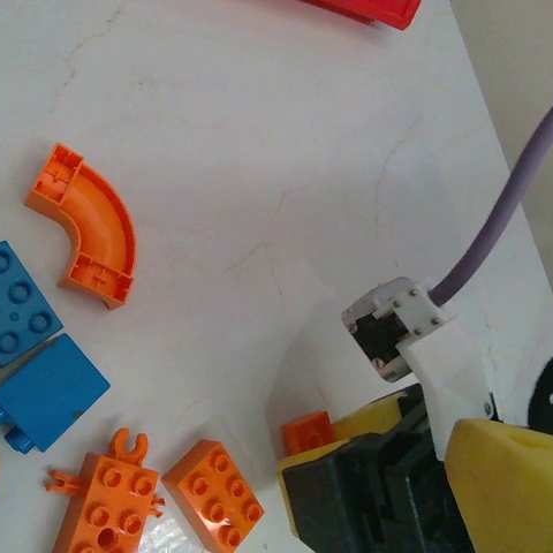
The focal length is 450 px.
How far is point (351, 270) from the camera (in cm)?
35.7
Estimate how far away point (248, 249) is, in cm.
30.4
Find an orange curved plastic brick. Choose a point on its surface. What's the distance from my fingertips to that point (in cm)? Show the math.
Where the fingertips would meet: pixel (220, 444), depth ≈ 9.4 cm
Orange curved plastic brick: pixel (69, 192), depth ≈ 23.2 cm
Forward = object depth − fingertip depth = 23.2 − 9.4 = 13.8 cm
Right of the fingertips ≈ -7.5 cm
Down from the fingertips ≈ -7.7 cm
Distance = √(forward² + right² + down²) = √(13.8² + (-7.5)² + (-7.7)²) = 17.5 cm
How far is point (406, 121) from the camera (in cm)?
46.0
